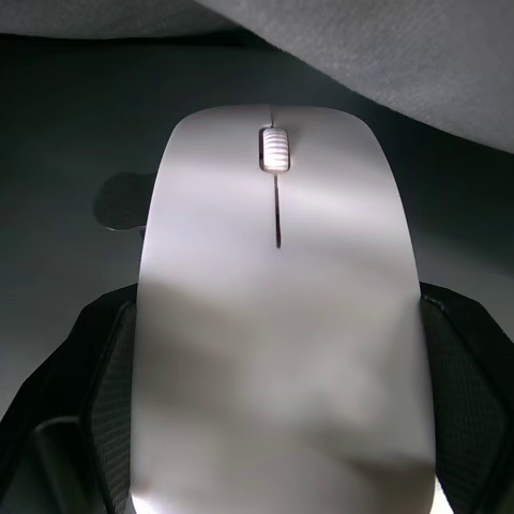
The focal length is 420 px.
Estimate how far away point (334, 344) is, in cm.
7.9
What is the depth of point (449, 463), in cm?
7.2
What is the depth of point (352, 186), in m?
0.10
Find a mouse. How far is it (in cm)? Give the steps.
Pixel: (281, 379)
Edges: (137, 309), (418, 309)
Apparent size = 418 − 137 = 281 px
Physical size ≈ 5.5 cm
Distance = focal length × physical size / apparent size = 420 × 5.5 / 281 = 8.2 cm
